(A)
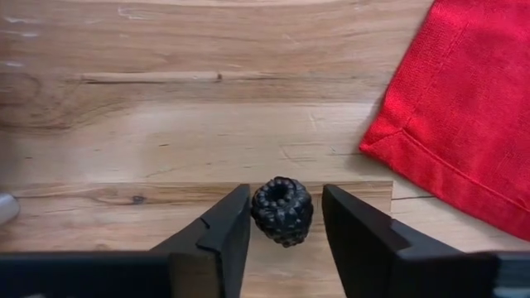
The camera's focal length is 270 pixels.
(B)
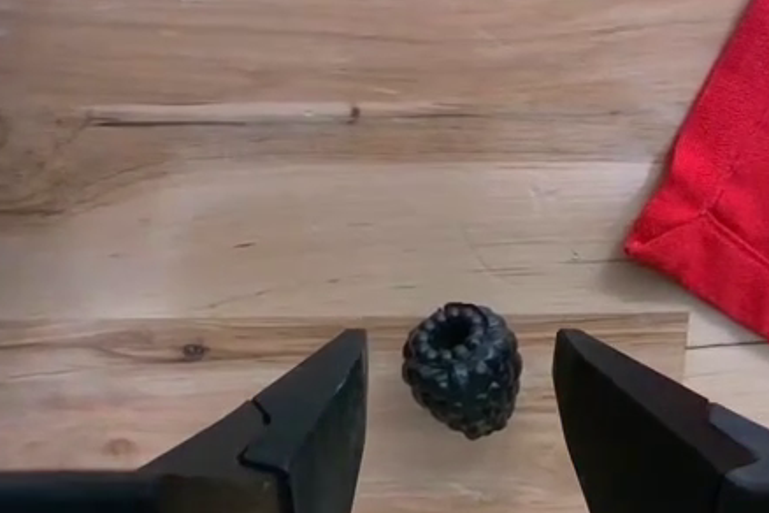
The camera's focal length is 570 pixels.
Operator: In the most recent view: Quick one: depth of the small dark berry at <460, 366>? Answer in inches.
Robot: 4.1 in
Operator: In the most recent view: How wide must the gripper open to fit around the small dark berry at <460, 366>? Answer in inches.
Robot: 1.0 in
